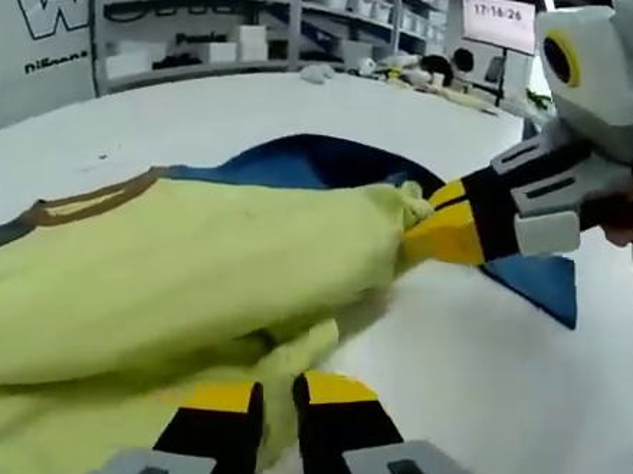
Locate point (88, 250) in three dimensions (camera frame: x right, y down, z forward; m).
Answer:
(-0.143, 0.009, 0.155)

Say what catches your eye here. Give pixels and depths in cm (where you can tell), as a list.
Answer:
- blue template [299, 160]: 26.5 cm
- yellow garment [163, 283]
- brown collar [91, 198]: 21.2 cm

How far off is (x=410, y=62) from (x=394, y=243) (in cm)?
216.7

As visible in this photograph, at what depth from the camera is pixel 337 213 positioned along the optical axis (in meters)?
0.173

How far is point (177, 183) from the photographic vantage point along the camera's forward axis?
0.232 metres

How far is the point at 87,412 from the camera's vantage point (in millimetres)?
85

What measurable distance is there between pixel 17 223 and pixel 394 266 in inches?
11.85

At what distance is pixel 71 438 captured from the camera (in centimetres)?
7.4

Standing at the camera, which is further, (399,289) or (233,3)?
(233,3)

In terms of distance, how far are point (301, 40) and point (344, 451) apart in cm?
360.4

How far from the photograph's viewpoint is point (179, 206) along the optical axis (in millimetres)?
206

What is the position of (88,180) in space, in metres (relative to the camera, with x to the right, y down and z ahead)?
(-0.234, -0.061, 0.249)

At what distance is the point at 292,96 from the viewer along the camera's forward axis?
631 millimetres

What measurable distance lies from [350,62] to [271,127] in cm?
217.7

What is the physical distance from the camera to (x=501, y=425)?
11.2cm

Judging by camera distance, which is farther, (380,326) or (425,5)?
(425,5)

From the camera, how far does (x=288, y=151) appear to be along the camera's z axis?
270 mm

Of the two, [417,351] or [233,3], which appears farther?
[233,3]
